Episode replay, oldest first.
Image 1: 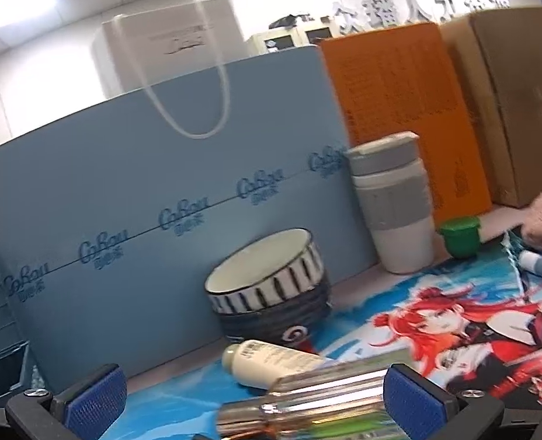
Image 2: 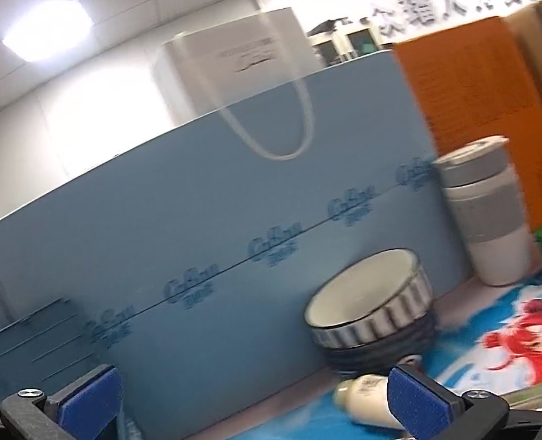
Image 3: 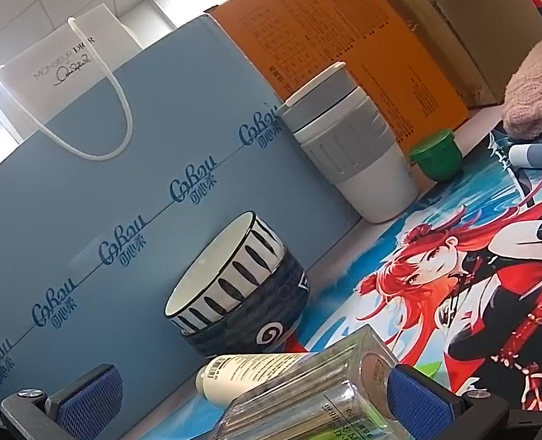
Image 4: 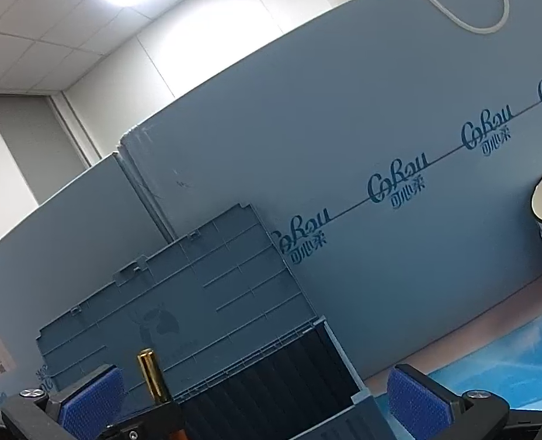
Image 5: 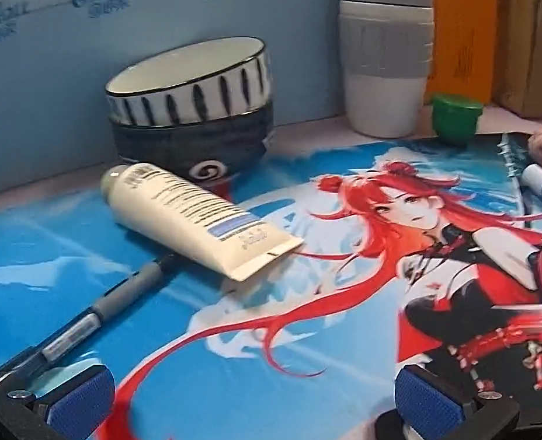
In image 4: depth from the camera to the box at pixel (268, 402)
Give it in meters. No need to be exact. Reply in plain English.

Approximately 0.28 m.

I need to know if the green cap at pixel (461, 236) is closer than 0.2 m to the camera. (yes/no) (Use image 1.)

No

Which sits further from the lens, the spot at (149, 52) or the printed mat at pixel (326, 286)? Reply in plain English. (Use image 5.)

My answer is the spot at (149, 52).

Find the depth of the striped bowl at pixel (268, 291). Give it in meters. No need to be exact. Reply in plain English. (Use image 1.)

Around 0.36 m.

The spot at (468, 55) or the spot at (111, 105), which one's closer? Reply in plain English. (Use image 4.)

The spot at (468, 55) is nearer.

